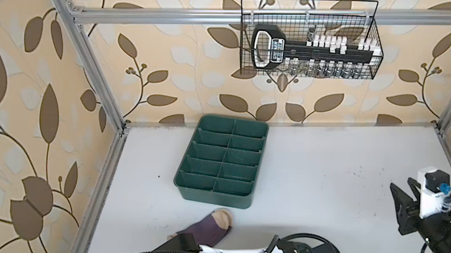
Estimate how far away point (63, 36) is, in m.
0.942
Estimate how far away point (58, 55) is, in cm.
92.5
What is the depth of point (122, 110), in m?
1.233
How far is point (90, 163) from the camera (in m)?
1.032
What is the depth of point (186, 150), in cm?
106.0
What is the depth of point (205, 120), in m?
1.153
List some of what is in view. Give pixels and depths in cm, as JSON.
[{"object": "green divided plastic tray", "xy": [221, 162], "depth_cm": 103.8}, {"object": "black socket set holder", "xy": [318, 54], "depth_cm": 84.7}]
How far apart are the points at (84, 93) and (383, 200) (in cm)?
97.9
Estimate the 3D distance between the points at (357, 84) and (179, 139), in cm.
64.7
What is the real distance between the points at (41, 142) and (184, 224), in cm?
42.0
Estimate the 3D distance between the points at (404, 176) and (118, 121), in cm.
100.6
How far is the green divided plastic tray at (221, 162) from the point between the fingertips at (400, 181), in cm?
52.8
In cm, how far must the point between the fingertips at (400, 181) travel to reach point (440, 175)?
13.1
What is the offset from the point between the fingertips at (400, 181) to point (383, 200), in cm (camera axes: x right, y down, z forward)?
8.6, 8.0, 32.9
